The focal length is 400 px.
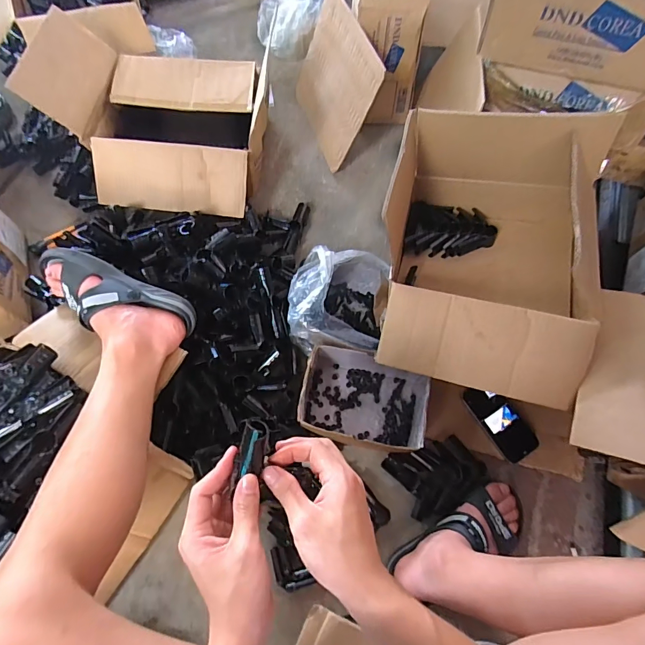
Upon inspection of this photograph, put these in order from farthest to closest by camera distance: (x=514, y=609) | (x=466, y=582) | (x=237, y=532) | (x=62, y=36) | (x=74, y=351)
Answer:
(x=62, y=36)
(x=74, y=351)
(x=466, y=582)
(x=514, y=609)
(x=237, y=532)

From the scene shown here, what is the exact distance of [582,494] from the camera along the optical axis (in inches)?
27.57

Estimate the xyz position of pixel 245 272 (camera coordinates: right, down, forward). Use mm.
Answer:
(-143, -93, 746)

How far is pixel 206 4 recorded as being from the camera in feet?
4.05

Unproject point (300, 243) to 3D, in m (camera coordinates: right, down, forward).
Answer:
(-0.049, -0.178, 0.899)

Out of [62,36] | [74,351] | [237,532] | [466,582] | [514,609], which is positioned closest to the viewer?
[237,532]

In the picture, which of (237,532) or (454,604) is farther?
(454,604)

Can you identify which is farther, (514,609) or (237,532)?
(514,609)

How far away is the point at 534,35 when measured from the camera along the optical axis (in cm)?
66.8

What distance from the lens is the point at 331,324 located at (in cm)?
69.8

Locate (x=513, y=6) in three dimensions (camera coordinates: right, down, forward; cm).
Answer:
(30.6, -50.7, 64.3)

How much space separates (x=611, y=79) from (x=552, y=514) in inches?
29.49

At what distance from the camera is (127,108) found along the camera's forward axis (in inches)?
35.87

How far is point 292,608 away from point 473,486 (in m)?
0.35

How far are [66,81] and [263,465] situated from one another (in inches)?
34.13

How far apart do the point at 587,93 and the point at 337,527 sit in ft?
2.73

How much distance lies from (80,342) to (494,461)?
74.3 centimetres

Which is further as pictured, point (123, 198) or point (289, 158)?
point (289, 158)

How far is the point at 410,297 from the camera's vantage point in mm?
655

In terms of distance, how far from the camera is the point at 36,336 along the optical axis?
2.155ft

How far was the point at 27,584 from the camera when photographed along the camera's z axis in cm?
40.5

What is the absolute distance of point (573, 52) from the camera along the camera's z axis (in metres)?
0.67

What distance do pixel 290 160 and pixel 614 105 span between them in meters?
0.67
